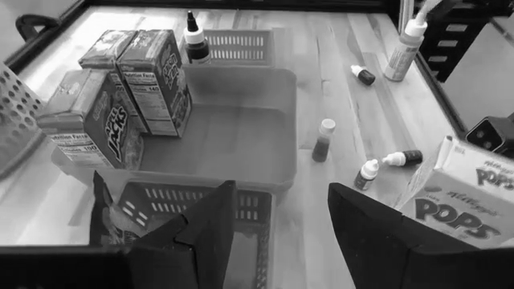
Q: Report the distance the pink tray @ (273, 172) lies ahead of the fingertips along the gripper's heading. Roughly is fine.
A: around 20 centimetres
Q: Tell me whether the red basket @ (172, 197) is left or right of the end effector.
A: left
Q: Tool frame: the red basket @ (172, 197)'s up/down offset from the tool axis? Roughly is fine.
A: down by 9 centimetres
